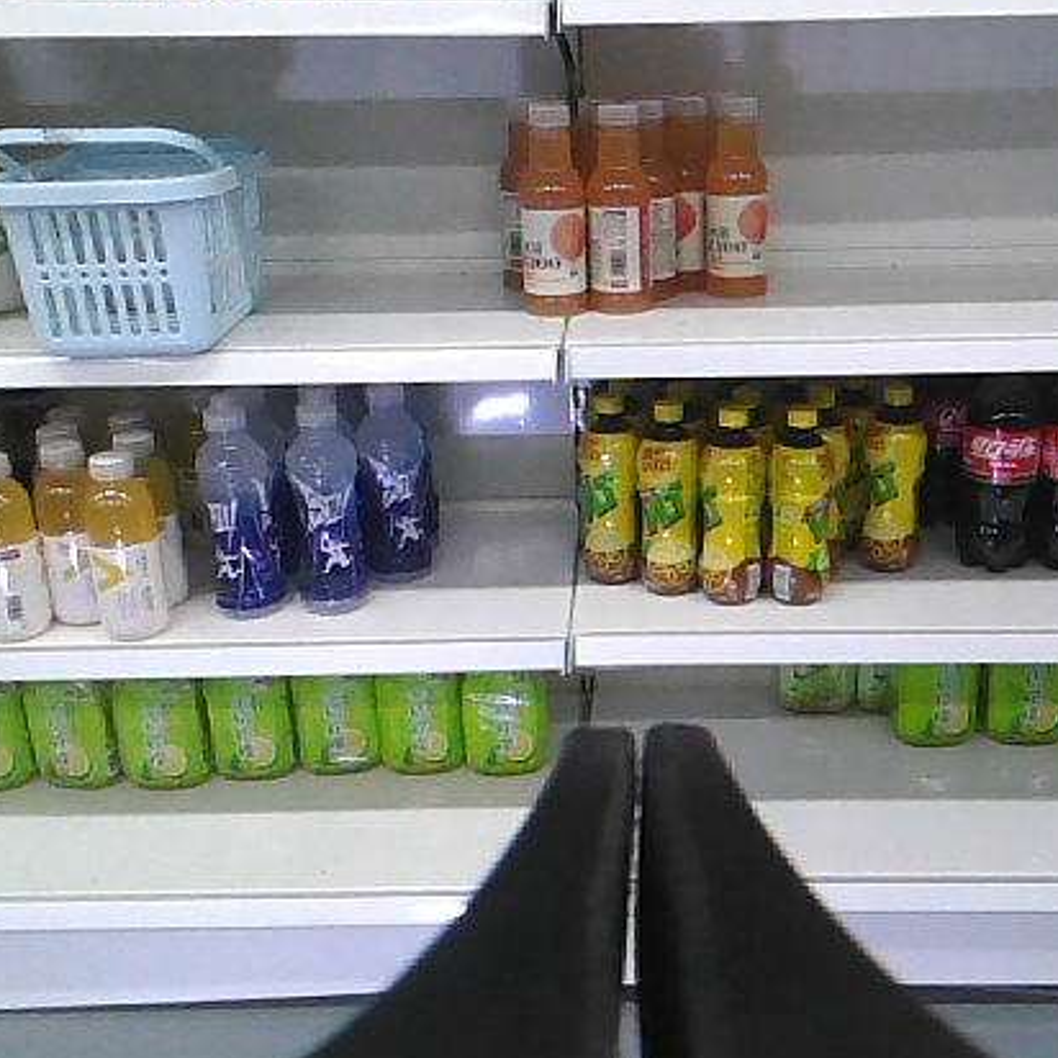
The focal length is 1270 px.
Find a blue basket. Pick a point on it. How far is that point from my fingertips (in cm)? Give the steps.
Where the fingertips would meet: at (638, 819), depth ≈ 12.0 cm
Blue basket: at (119, 245), depth ≈ 108.3 cm
Forward = object depth − fingertip depth = 108.3 − 12.0 = 96.3 cm
Right of the fingertips ≈ -43.9 cm
Down from the fingertips ≈ -25.0 cm
Distance = √(forward² + right² + down²) = √(96.3² + (-43.9)² + (-25.0)²) = 108.7 cm
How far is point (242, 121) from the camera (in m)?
1.425
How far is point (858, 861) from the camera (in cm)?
132.3
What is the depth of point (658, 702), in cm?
144.2
